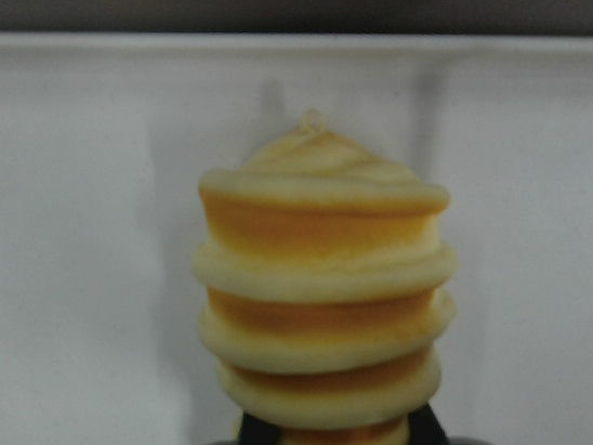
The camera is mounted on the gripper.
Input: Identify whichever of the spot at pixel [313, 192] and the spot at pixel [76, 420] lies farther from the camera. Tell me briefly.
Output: The spot at pixel [76, 420], by depth.
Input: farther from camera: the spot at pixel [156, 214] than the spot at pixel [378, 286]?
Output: yep
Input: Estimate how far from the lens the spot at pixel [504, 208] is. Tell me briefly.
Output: 14.3 centimeters or so.
